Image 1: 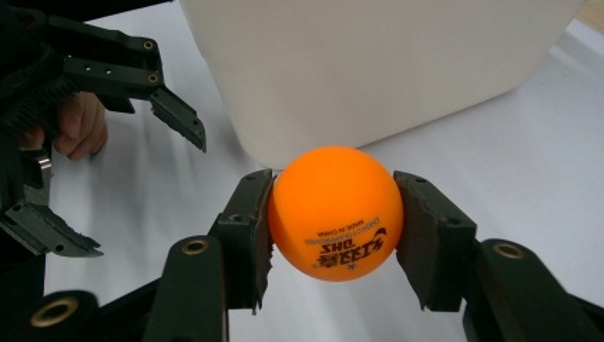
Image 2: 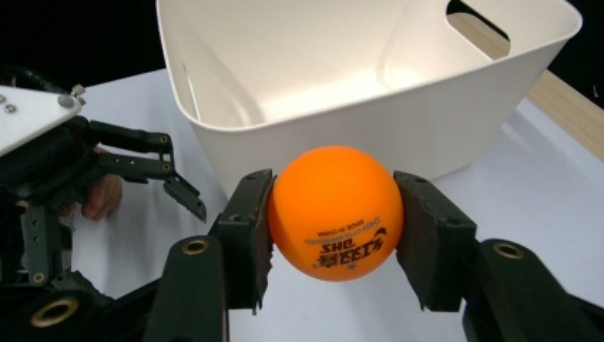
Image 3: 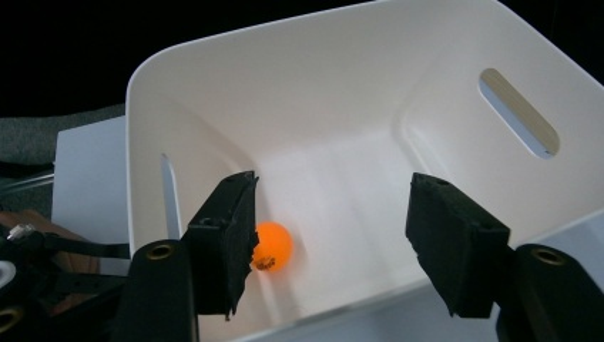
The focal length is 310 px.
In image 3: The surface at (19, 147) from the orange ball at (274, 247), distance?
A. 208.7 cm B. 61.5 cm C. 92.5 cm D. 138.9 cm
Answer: D
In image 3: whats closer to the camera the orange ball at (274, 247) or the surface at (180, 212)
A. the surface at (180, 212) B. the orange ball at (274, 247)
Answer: A
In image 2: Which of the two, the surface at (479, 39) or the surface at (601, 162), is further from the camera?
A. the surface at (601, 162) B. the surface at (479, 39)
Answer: B
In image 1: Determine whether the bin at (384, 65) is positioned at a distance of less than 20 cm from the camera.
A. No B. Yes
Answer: B
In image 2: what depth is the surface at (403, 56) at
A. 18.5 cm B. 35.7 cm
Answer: B
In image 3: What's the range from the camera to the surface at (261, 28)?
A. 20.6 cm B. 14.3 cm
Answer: A
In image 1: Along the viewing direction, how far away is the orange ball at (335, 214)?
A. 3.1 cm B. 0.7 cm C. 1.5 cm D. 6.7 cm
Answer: D
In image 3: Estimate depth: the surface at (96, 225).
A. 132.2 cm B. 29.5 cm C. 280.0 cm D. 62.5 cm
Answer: B
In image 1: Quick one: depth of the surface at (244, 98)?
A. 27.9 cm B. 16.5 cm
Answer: B
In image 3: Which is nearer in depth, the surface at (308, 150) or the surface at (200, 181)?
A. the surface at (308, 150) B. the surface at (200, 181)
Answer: B
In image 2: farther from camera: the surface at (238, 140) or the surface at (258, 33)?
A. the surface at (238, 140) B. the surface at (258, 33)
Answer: B
